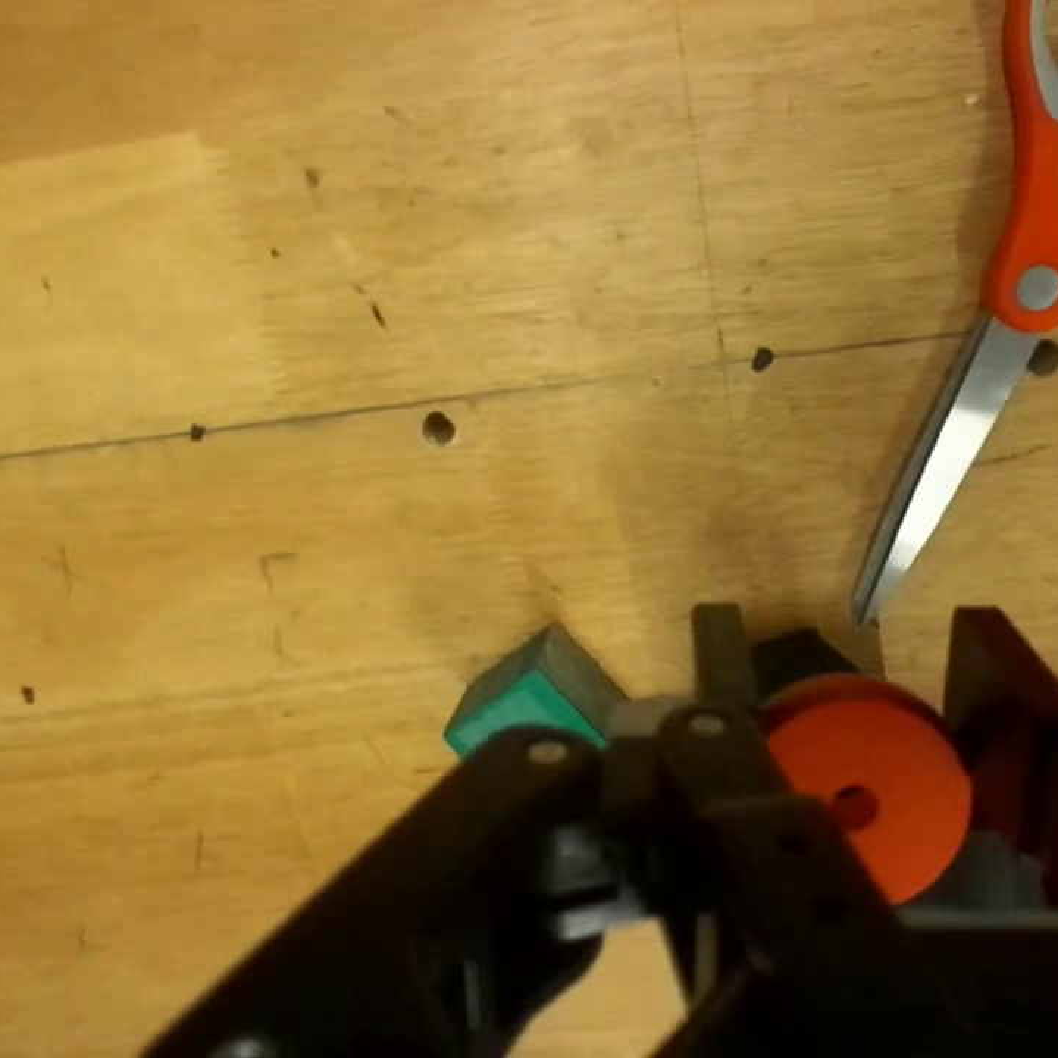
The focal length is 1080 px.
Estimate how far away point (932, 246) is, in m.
0.26
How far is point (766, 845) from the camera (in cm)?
9.7
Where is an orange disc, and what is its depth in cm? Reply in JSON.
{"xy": [864, 754], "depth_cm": 15.6}
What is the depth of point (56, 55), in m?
0.27
